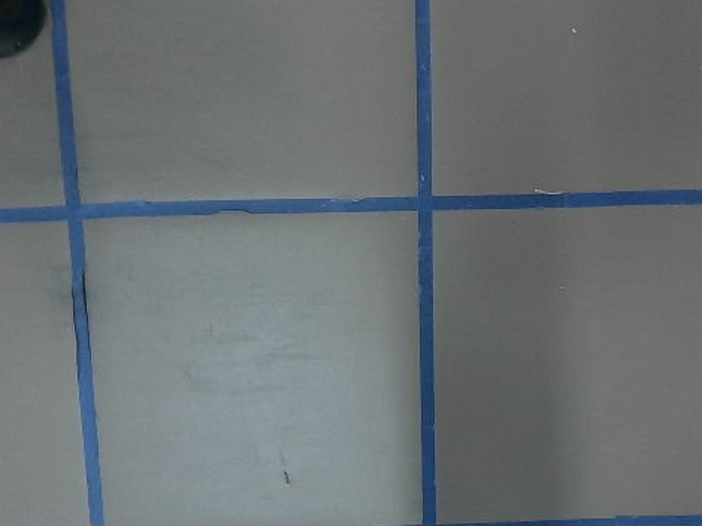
What's the distance to the spot at (x=590, y=124) from the camera position? Roughly is fine. Spell it out. Answer: forty-seven centimetres
What distance separates the spot at (x=274, y=410) from the camera? Roughly is fine. Spell it out. Answer: fifty centimetres
Tell me how far into the scene the spot at (x=308, y=396) sits, measured from the camera. Roughly is fine. Spell it out. Answer: forty-nine centimetres
what depth is the spot at (x=293, y=501) at
Roughly is fine. Spell it out. Answer: fifty centimetres
